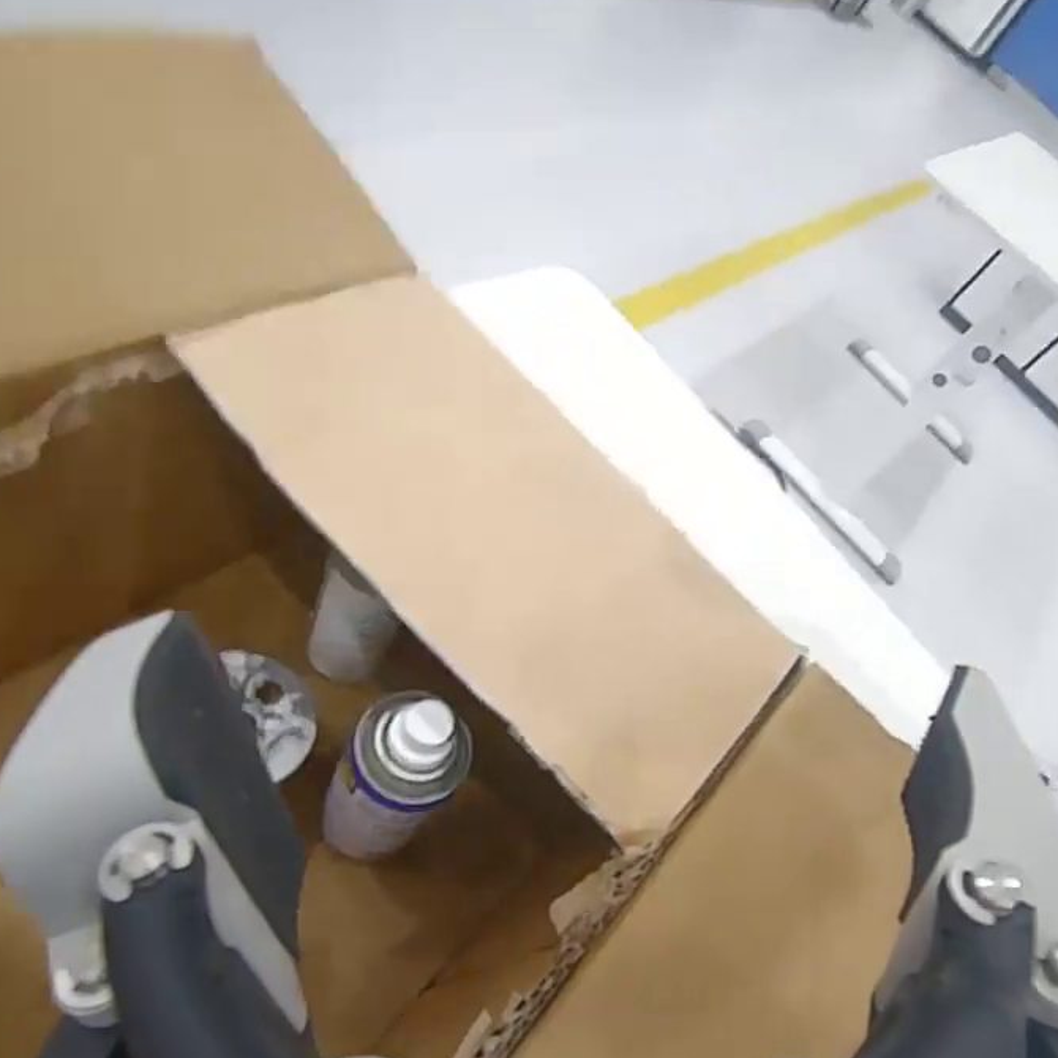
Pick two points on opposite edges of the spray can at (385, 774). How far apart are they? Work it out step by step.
Physical size ≈ 4.2 cm
Edge pixels: (343, 753), (444, 804)
Size in the image = √((444 − 343)² + (804 − 753)²) = 113 px
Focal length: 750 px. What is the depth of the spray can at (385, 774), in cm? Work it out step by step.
Depth = focal length × physical size / size in the image = 750 × 4.2 / 113 = 27.9 cm
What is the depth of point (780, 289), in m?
2.196
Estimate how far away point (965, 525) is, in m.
2.000
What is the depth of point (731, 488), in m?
0.614
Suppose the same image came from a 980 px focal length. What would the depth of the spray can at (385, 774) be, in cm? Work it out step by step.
Depth = focal length × physical size / size in the image = 980 × 4.2 / 113 = 36.4 cm
